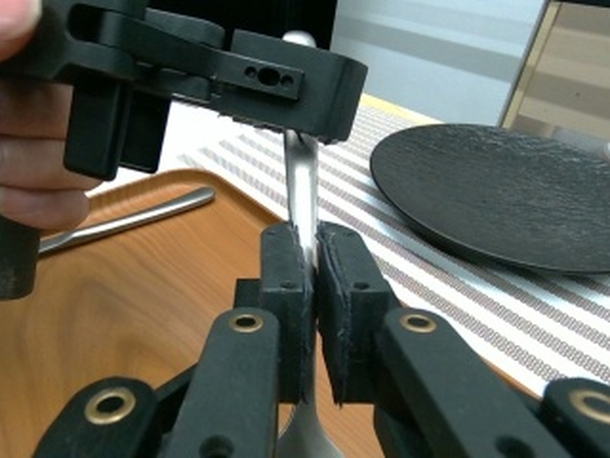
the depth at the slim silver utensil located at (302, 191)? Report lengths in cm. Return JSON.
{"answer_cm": 11.7}

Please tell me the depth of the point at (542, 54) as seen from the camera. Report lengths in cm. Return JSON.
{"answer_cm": 124.5}

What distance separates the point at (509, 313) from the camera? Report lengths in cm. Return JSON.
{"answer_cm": 24.8}

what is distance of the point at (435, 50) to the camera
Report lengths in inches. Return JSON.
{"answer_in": 55.6}

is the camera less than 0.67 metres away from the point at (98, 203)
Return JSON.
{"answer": true}

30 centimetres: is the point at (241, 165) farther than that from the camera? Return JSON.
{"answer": true}

